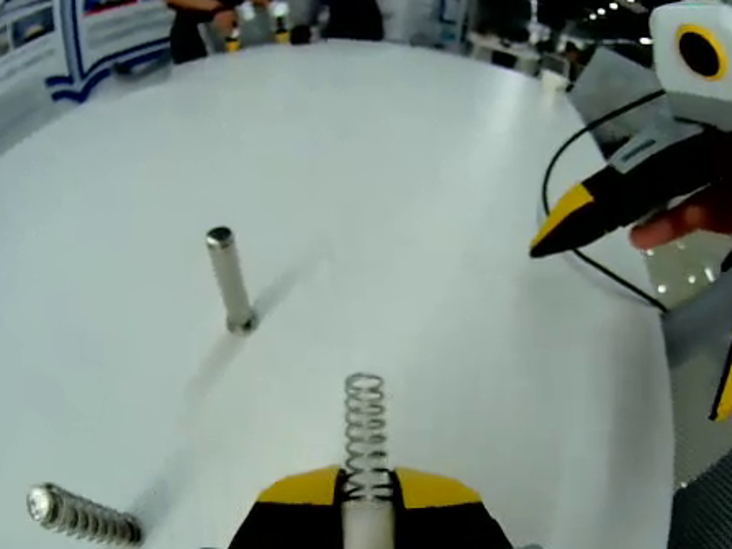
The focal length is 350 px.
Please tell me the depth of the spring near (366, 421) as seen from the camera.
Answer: 13.9 cm.
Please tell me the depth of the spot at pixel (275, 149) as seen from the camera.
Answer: 32.7 cm.
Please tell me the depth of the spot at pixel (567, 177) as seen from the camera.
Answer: 36.5 cm.
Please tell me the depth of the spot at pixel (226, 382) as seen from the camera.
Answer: 14.6 cm.
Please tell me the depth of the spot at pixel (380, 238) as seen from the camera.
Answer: 23.2 cm.
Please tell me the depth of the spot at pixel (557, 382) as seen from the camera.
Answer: 16.0 cm.
